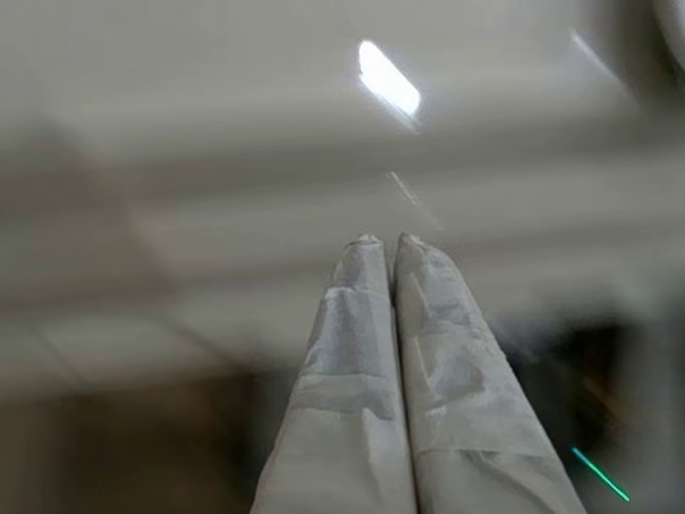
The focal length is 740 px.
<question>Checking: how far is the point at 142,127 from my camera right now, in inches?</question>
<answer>roughly 18.6in</answer>
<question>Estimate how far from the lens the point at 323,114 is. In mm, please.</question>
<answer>roughly 493mm</answer>
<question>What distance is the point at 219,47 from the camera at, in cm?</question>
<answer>roughly 46.8cm</answer>
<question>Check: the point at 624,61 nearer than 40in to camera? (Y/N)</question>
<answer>Y</answer>
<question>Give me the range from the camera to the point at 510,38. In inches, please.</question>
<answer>roughly 19.9in</answer>
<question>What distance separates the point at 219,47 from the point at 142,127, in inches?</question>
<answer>roughly 2.8in</answer>
